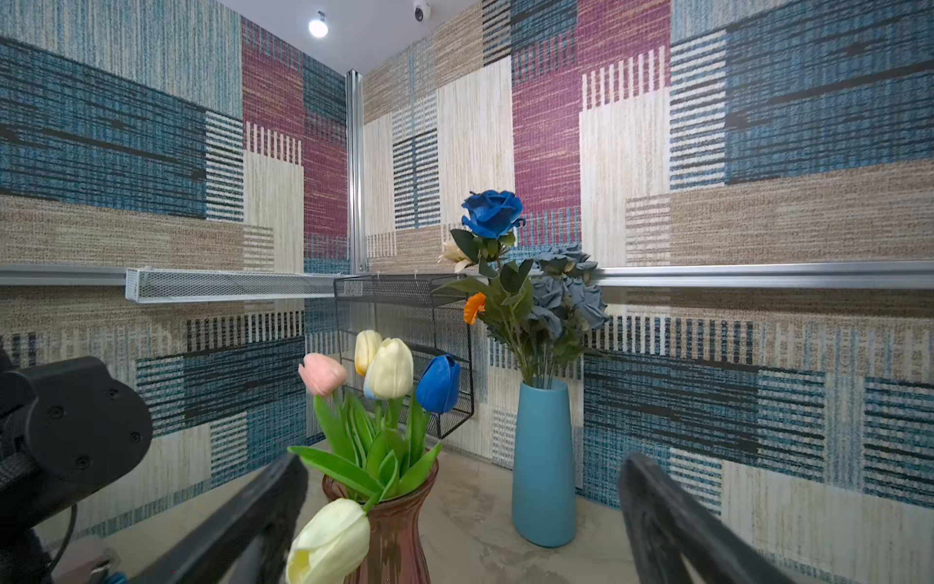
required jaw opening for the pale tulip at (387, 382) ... 1.3 inches.
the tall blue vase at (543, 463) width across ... 3.5 inches.
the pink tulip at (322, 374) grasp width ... 1.6 inches.
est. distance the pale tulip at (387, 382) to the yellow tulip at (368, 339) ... 4.1 inches.
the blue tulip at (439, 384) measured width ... 1.2 inches.
